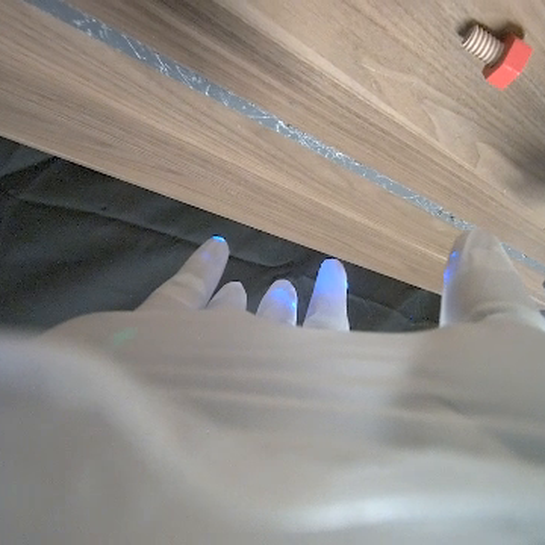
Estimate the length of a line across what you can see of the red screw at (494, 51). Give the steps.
Real span ≈ 3.7 cm
Edge pixels: (469, 30), (520, 73)
Apparent span = √((520 − 469)² + (73 − 30)²) = 67 px
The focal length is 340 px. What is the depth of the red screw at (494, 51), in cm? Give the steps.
Depth = focal length × real span / apparent span = 340 × 3.7 / 67 = 18.8 cm
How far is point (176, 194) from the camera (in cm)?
48.3
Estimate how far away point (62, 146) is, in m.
0.398
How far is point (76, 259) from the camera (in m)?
0.438
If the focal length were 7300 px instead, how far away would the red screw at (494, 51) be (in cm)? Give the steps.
Depth = focal length × real span / apparent span = 7300 × 3.7 / 67 = 403.1 cm
